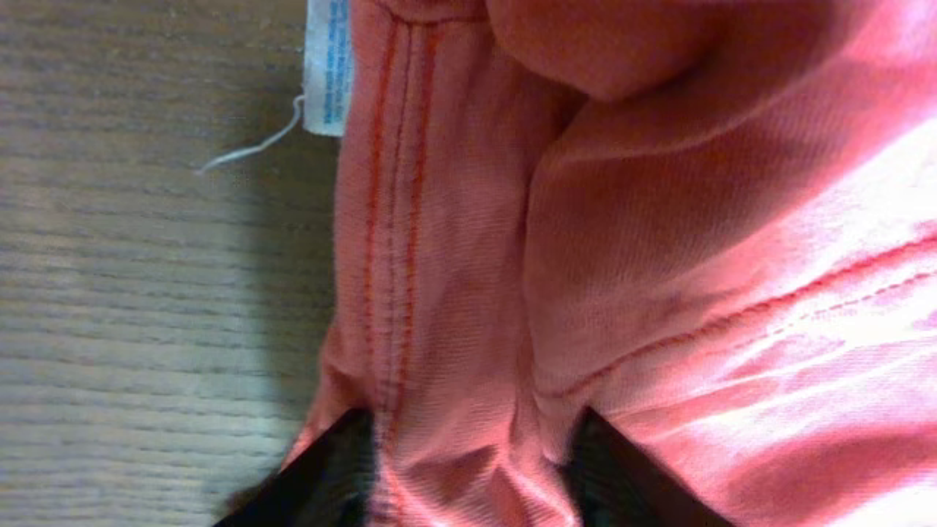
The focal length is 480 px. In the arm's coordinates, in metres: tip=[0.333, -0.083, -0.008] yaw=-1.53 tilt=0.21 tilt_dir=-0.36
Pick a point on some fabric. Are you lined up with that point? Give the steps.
Fabric: at (636, 205)
Where the gripper would land: (467, 432)
Error right in the image: about 0.025 m
Error up in the image: about 0.047 m
Image right, in the arm's axes = (cos(yaw), sin(yaw)) = (cos(-1.53), sin(-1.53)) = (0.041, -0.999)
Image up, in the arm's axes = (-sin(yaw), cos(yaw)) = (0.999, 0.041)
Move = error right * image right + error up * image up = 0.025 * (0.041, -0.999) + 0.047 * (0.999, 0.041) = (0.048, -0.023) m
Target = tip + move = (0.333, -0.083) + (0.048, -0.023) = (0.381, -0.106) m
Distance to move = sqrt(0.048^2 + (-0.023)^2) = 0.053 m
Lined up (within 0.02 m)? 0.053 >= 0.02, so no
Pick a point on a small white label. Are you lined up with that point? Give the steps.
Small white label: at (330, 60)
Where the gripper would land: (467, 432)
Error right in the image: about -0.023 m
Error up in the image: about 0.069 m
Image right, in the arm's axes = (cos(yaw), sin(yaw)) = (cos(-1.53), sin(-1.53)) = (0.041, -0.999)
Image up, in the arm's axes = (-sin(yaw), cos(yaw)) = (0.999, 0.041)
Move = error right * image right + error up * image up = -0.023 * (0.041, -0.999) + 0.069 * (0.999, 0.041) = (0.068, 0.026) m
Target = tip + move = (0.333, -0.083) + (0.068, 0.026) = (0.401, -0.057) m
Distance to move = sqrt(0.068^2 + 0.026^2) = 0.073 m
Lined up (within 0.02 m)? 0.073 >= 0.02, so no
